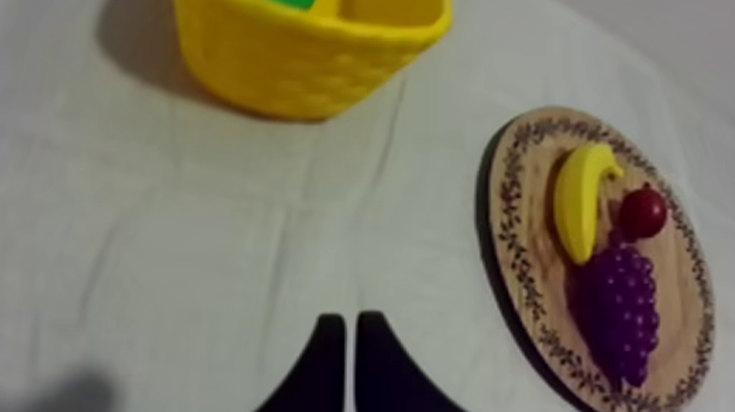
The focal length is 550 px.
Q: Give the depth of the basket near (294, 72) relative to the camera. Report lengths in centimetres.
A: I'd estimate 33.3 cm.
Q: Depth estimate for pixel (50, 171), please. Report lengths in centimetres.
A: Estimated at 30.0 cm.
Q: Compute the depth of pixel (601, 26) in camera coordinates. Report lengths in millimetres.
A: Looks like 706 mm.
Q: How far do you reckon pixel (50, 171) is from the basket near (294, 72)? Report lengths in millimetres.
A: About 168 mm.
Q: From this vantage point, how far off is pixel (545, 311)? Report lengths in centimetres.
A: The depth is 41.0 cm.
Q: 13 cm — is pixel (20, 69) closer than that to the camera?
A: no
